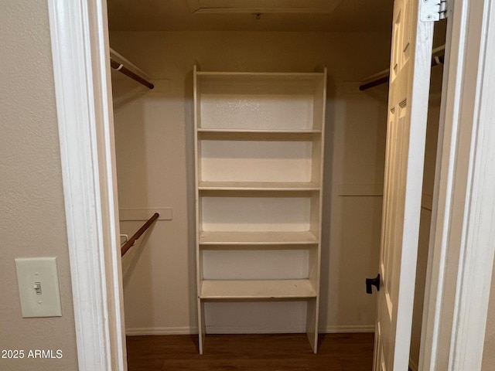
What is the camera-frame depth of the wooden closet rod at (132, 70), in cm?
190.9
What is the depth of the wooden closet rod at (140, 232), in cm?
205.3
